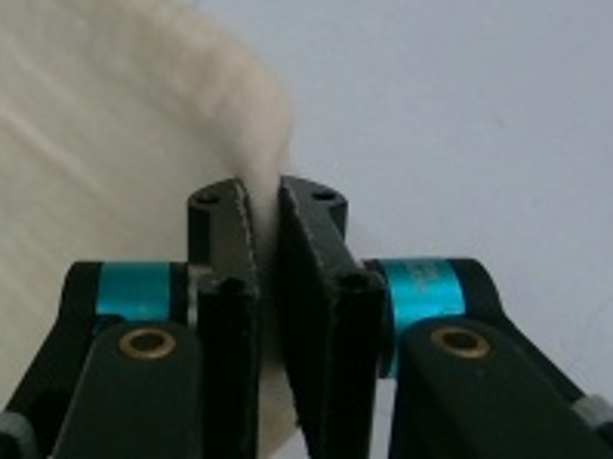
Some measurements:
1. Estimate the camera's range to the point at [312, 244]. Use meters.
The point at [312, 244] is at a depth of 0.086 m.
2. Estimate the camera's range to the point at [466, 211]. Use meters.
The point at [466, 211] is at a depth of 0.173 m.
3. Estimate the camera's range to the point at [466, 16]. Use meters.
The point at [466, 16] is at a depth of 0.200 m.
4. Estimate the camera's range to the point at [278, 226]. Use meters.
The point at [278, 226] is at a depth of 0.107 m.
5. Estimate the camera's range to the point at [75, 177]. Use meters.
The point at [75, 177] is at a depth of 0.160 m.
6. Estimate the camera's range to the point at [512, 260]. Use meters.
The point at [512, 260] is at a depth of 0.169 m.
